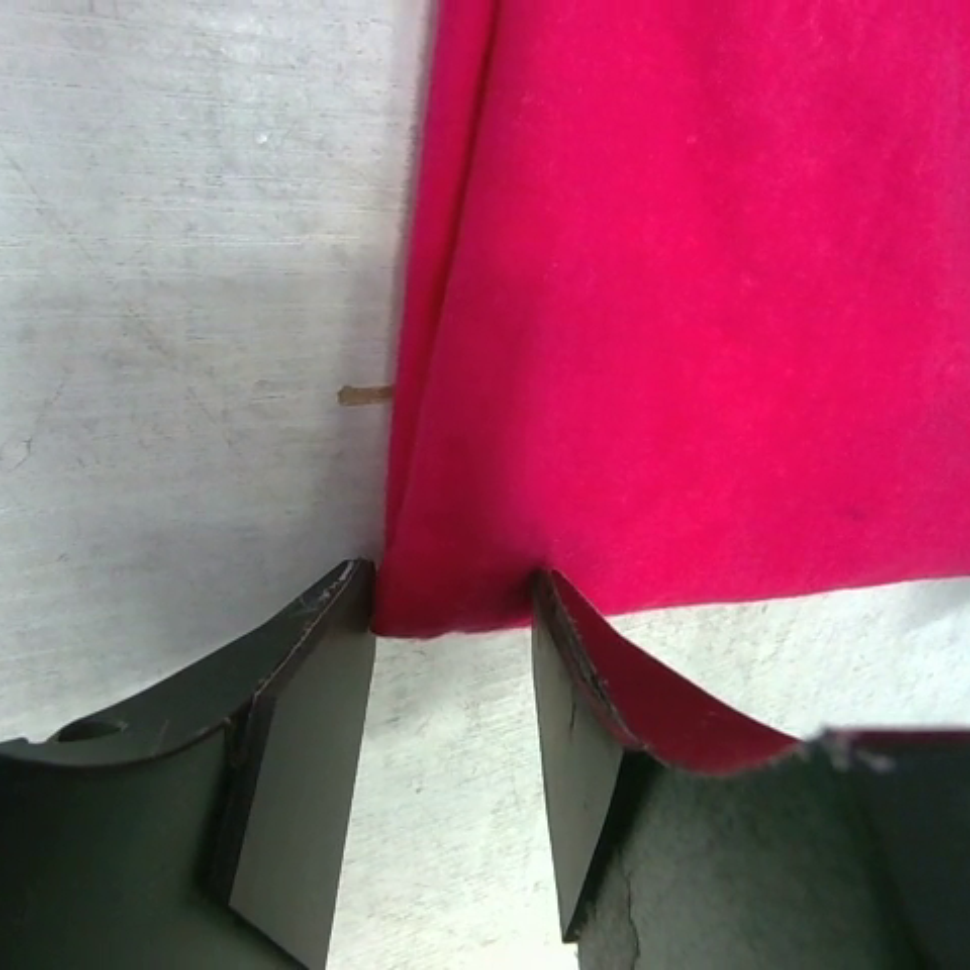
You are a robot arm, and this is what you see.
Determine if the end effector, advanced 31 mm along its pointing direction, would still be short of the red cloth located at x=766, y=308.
yes

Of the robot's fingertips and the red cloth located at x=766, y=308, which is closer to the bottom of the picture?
the robot's fingertips

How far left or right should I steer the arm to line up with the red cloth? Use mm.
63 mm to the right

